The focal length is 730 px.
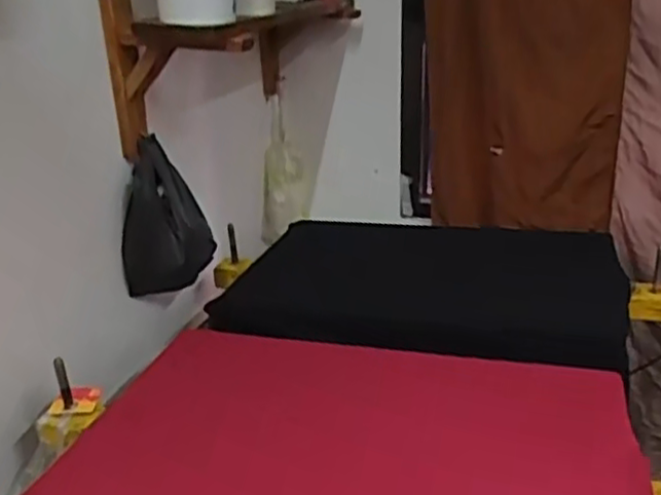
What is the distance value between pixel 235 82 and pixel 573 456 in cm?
104.1

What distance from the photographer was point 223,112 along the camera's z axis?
4.870 ft

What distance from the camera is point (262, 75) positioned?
5.166 ft

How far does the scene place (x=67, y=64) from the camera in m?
1.423

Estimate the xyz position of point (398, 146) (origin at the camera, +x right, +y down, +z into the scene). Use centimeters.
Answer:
(15.2, -22.7, 163.7)

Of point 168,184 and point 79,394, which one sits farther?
point 168,184

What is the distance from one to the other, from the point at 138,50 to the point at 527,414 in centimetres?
76.0

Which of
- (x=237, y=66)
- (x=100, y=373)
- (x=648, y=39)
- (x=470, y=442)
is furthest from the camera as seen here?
(x=237, y=66)

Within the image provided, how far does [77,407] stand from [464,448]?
1.610 ft

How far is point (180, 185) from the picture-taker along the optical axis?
1165mm

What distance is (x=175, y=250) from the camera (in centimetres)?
119.0

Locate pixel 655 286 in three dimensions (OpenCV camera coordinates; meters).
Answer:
(0.535, 0.063, 1.184)

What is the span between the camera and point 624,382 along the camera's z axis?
903mm

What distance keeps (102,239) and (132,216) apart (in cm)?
6.3

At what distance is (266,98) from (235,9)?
1.780ft

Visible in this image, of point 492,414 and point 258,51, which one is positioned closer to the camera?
point 492,414

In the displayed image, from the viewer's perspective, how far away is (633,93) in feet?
4.452

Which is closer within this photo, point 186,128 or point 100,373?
point 100,373

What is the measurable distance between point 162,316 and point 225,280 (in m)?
0.144

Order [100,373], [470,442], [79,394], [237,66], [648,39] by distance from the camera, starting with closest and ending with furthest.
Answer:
[470,442], [79,394], [100,373], [648,39], [237,66]

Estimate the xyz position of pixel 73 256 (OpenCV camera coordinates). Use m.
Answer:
(-0.383, 0.013, 1.102)

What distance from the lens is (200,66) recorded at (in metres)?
1.339

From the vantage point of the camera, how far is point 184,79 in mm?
1320
